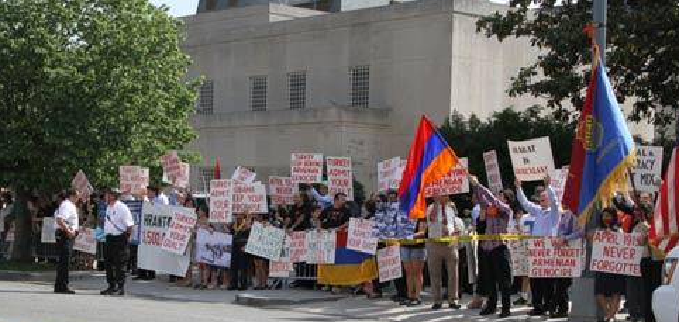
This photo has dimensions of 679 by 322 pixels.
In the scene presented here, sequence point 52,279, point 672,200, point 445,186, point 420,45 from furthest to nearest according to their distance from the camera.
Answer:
point 420,45 > point 52,279 > point 445,186 > point 672,200

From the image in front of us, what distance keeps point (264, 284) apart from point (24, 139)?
7.44 meters

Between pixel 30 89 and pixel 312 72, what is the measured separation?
75.4ft

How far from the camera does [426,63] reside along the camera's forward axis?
144 ft

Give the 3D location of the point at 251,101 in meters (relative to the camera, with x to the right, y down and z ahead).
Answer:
(-3.90, -2.62, 50.48)

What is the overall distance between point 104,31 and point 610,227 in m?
13.8

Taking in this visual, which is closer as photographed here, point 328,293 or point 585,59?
point 328,293

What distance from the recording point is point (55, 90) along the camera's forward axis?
24.9 meters

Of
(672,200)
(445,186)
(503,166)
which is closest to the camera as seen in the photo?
(672,200)

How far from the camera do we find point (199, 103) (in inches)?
2088

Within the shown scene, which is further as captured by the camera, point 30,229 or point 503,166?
point 503,166

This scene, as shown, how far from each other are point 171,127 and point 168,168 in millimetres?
3135

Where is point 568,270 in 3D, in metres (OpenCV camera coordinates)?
(3.19, 1.53, 15.98)

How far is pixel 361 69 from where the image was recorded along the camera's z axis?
4629cm

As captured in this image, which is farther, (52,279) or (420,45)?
(420,45)

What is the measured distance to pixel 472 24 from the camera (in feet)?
143

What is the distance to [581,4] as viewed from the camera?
26.3 m

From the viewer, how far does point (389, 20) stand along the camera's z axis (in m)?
45.0

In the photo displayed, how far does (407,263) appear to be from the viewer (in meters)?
18.6

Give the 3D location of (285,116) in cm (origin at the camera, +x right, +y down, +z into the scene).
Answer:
(-221, -184, 4649)

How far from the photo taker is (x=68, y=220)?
1986cm

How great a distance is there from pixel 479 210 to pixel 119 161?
11433 mm

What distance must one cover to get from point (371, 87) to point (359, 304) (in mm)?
27736
